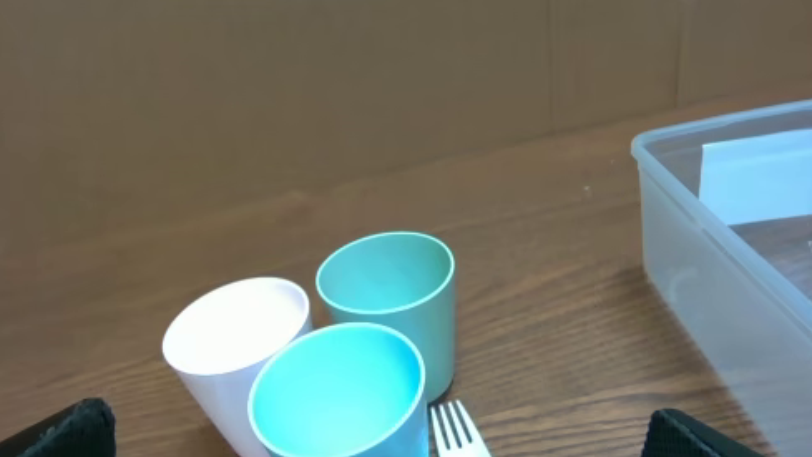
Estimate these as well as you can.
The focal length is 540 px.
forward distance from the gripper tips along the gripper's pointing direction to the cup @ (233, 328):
17.7 cm
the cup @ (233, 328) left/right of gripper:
Left
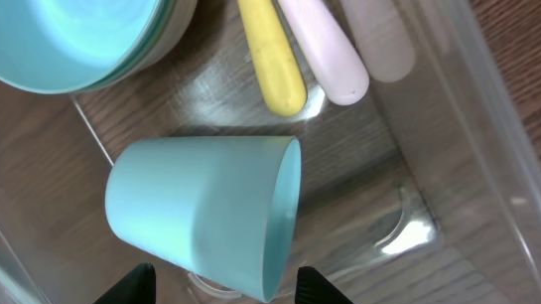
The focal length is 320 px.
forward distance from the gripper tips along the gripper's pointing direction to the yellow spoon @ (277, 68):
9.9 cm
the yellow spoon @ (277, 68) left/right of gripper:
Right
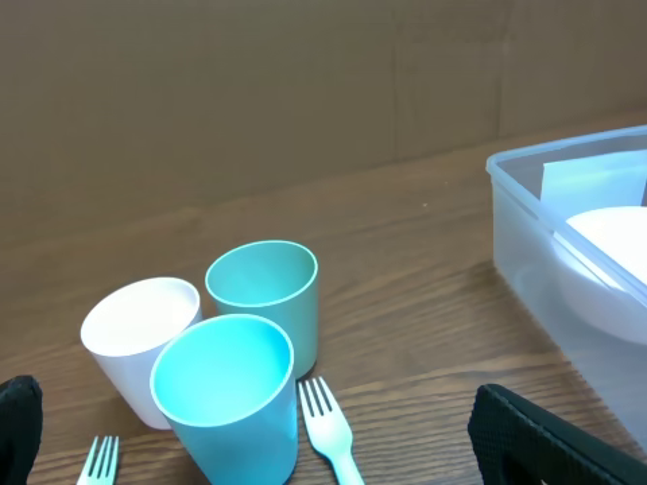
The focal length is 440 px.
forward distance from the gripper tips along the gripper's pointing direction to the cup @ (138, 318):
17.7 cm
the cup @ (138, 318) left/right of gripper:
Left
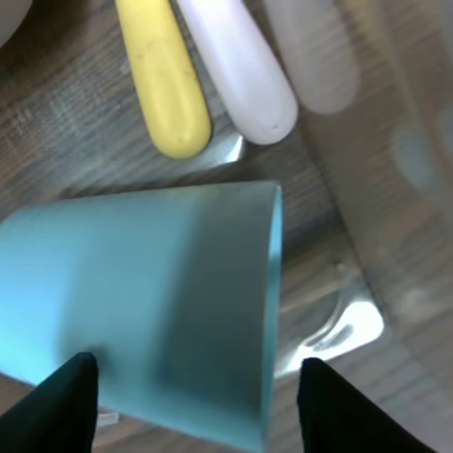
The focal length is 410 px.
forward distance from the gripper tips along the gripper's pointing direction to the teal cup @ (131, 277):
1.8 cm
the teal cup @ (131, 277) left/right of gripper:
Left
